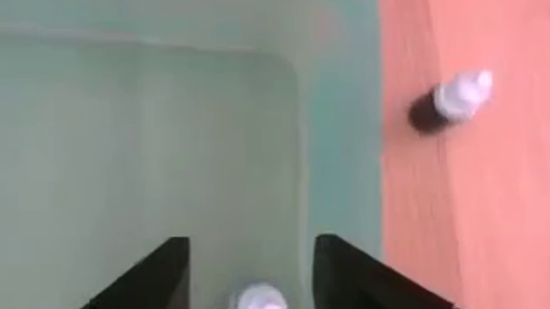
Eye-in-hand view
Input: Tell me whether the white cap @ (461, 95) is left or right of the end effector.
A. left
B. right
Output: B.
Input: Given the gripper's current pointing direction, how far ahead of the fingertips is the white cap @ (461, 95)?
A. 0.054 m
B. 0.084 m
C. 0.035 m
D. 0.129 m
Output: D.
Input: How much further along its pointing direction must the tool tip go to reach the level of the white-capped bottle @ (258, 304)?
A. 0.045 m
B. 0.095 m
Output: B.
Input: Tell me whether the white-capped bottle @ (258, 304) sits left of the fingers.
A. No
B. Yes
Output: A.
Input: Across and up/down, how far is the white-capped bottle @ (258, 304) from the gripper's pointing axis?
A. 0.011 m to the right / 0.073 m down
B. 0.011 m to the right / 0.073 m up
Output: A.
